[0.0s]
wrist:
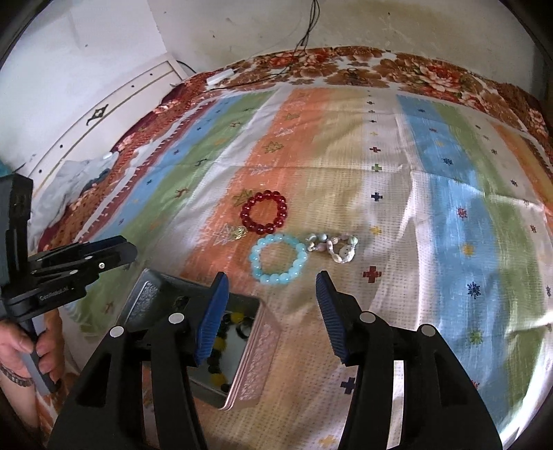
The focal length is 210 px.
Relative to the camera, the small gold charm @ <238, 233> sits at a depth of 29 cm.
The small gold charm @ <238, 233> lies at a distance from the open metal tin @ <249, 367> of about 19 cm.
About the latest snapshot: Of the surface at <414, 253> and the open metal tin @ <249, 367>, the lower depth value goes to the open metal tin @ <249, 367>.
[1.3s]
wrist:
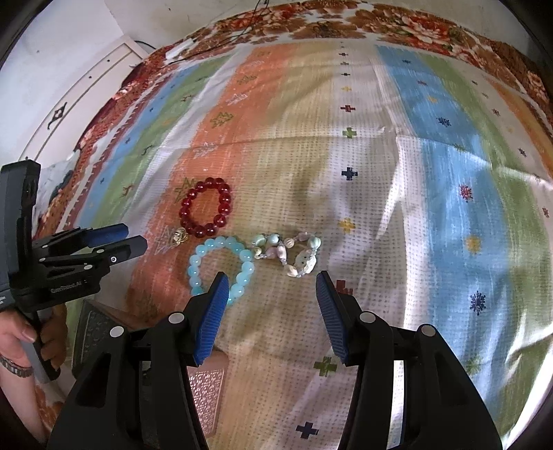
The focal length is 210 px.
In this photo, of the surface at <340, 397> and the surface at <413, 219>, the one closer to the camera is the surface at <340, 397>.
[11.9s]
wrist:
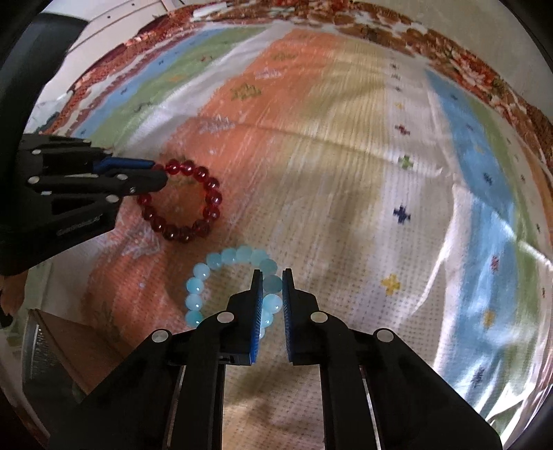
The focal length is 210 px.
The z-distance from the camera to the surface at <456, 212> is 15 cm.
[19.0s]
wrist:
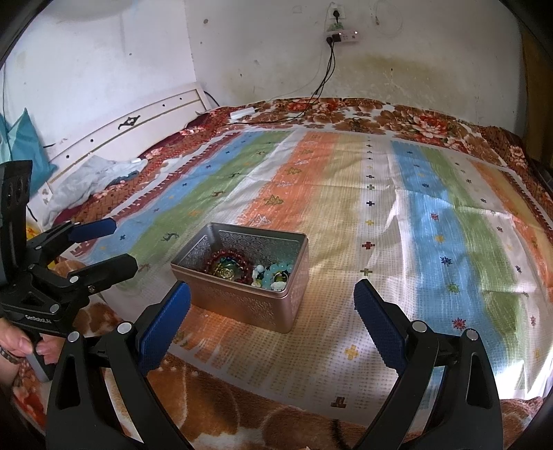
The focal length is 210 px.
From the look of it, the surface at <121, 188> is 60 cm from the camera.
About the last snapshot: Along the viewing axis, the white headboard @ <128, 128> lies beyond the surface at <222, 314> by 59 cm.
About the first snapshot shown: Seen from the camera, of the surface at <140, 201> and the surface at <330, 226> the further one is the surface at <140, 201>.
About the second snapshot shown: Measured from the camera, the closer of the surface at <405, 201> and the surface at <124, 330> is the surface at <124, 330>.
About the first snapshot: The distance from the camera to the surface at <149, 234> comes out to 32 cm.
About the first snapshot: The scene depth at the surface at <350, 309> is 8 cm.
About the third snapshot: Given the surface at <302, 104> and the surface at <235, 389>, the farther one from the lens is the surface at <302, 104>.
